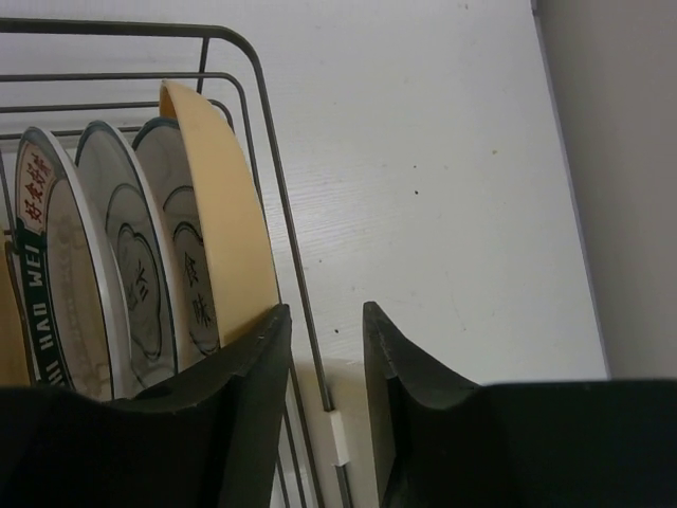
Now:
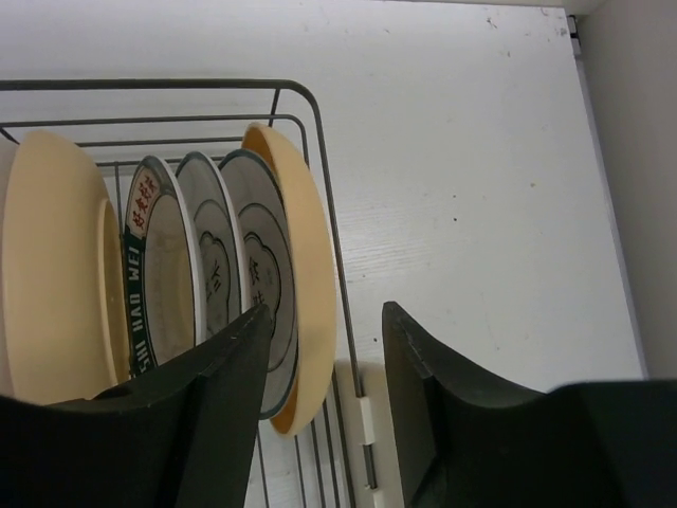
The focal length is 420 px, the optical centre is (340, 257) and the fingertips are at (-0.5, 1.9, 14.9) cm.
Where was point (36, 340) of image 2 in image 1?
out of view
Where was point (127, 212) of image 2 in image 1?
[16, 201]
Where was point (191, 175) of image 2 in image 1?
[95, 152]
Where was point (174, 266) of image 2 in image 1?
[86, 265]
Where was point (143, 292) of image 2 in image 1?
[50, 300]
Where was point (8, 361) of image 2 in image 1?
out of view
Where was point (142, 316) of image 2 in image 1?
[51, 331]
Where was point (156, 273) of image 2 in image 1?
[64, 276]
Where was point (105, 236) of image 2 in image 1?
out of view
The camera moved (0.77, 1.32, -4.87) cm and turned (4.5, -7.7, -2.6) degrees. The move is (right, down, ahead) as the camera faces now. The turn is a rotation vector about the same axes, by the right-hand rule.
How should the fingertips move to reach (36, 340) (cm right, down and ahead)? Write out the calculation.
In image 1: out of view, so can't triangulate
Estimated depth ≈ 16.5 cm
Right of the camera ≈ -12.1 cm
Down from the camera ≈ 3.3 cm
Offset = (right, down, depth) - fingertips = (-12.1, 3.3, 16.5) - (-0.5, 1.9, 14.9) = (-11.6, 1.4, 1.6) cm
Between the fingers? no
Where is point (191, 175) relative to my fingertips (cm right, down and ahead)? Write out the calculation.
In image 1: (95, 152)
Lens distortion: small, but the shift is too small to rely on once the turn is undone
Estimated depth ≈ 27.3 cm
Right of the camera = (x - centre x) × depth / focal length = (191 - 340) × 27.3 / 420 = -9.7 cm
Down from the camera = (y - centre y) × depth / focal length = (175 - 257) × 27.3 / 420 = -5.3 cm
Offset = (right, down, depth) - fingertips = (-9.7, -5.3, 27.3) - (-0.5, 1.9, 14.9) = (-9.2, -7.2, 12.4) cm
Between the fingers? no
